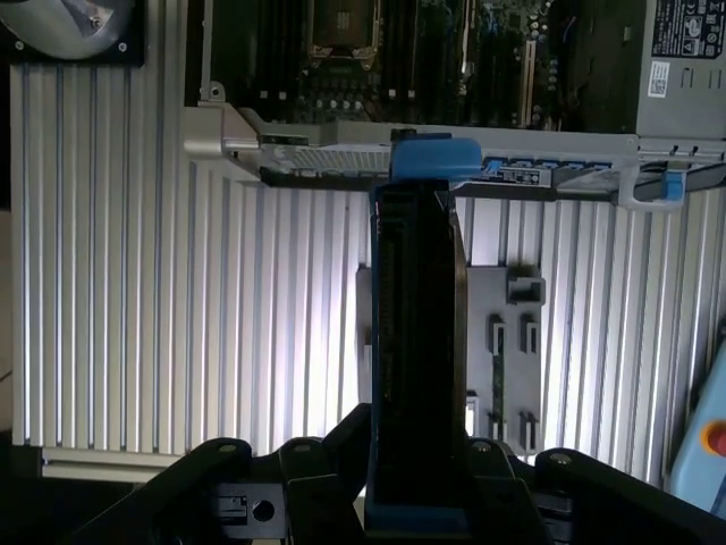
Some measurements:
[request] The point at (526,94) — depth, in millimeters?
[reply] 467 millimeters
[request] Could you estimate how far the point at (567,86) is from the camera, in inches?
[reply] 17.9 inches
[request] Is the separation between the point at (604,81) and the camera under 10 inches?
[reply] Nope
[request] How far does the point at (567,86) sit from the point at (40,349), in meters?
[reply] 0.658 meters
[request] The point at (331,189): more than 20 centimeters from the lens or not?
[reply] Yep
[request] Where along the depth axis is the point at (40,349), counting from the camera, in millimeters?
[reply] 527 millimeters
